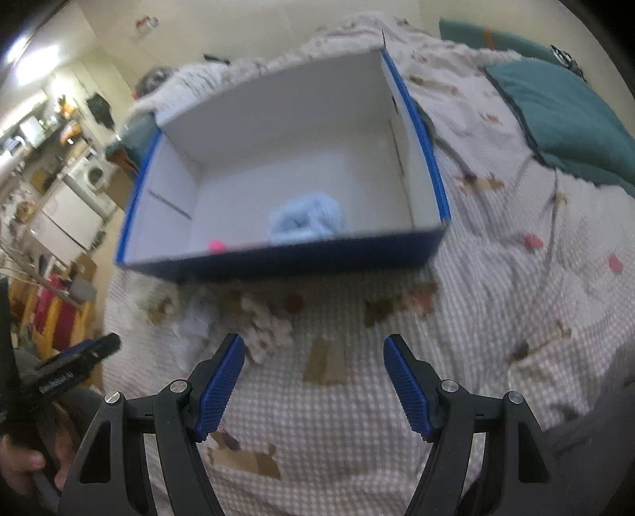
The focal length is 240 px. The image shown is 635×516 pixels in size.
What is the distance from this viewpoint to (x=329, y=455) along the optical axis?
152 mm

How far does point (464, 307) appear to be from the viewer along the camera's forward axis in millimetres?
181

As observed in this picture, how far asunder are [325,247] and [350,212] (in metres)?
0.124

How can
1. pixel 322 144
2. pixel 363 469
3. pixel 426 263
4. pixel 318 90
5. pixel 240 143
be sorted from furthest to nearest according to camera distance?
pixel 240 143
pixel 322 144
pixel 318 90
pixel 426 263
pixel 363 469

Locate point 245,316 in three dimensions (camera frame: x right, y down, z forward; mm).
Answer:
(-76, 44, 253)

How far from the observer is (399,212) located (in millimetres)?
255

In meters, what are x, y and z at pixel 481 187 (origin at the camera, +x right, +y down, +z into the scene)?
(0.211, -0.113, 0.244)

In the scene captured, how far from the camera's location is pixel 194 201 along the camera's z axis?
0.359m

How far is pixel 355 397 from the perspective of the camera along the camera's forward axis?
166 mm

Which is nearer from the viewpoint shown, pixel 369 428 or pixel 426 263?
pixel 369 428

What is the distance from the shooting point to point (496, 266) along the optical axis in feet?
0.631

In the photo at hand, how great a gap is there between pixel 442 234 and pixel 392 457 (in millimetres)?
164

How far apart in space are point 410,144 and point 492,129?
25.4cm

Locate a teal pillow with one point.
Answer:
(564, 114)

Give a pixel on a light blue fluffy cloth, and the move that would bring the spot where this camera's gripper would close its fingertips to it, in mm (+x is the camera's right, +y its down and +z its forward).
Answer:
[306,220], offset (-10, -90, 103)

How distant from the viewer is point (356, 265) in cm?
21.9

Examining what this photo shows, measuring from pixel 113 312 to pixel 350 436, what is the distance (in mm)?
427

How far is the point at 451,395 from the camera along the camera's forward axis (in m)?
0.066

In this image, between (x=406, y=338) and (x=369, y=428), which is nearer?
(x=369, y=428)
